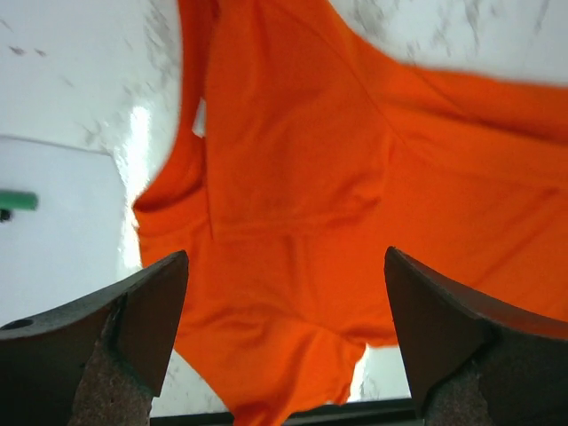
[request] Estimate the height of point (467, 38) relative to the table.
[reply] 0.000 metres
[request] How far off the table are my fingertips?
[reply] 0.159 metres
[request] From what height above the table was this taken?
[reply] 0.289 metres
